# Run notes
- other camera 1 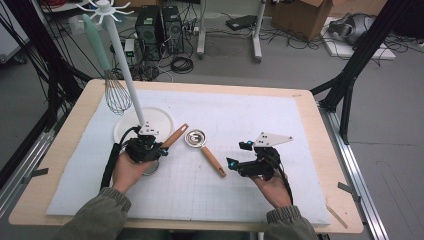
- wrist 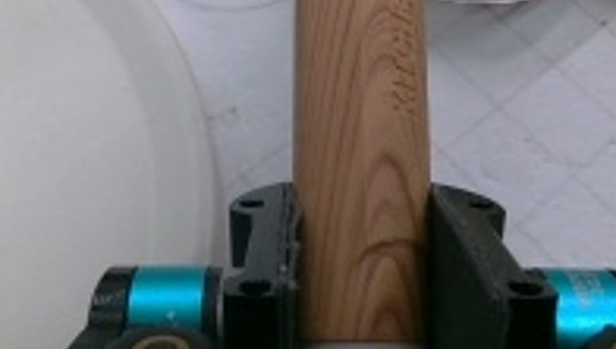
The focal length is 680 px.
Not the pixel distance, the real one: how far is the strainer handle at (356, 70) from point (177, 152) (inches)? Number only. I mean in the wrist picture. 2.5
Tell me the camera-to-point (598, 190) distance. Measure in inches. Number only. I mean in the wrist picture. 6.0
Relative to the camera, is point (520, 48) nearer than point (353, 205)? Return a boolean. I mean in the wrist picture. false
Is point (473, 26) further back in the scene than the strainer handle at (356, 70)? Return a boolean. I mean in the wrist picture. true
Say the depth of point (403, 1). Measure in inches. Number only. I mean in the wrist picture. 3.6
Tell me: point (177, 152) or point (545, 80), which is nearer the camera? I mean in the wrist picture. point (177, 152)
